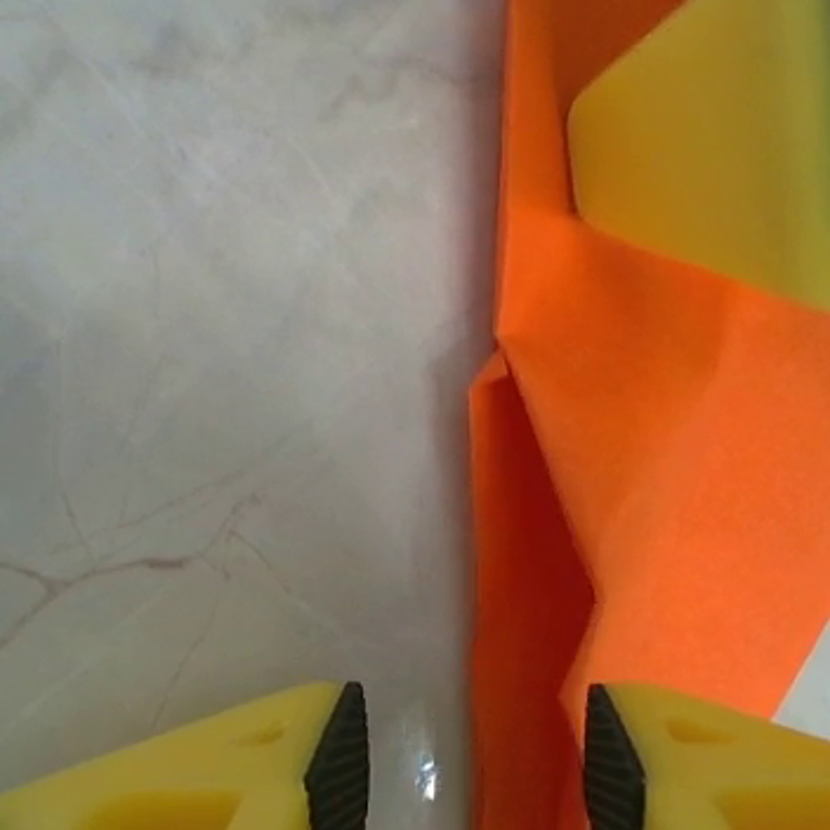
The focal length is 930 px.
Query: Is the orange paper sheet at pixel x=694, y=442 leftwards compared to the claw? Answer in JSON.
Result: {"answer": false}
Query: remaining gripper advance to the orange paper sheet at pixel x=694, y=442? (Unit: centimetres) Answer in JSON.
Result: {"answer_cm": 4}
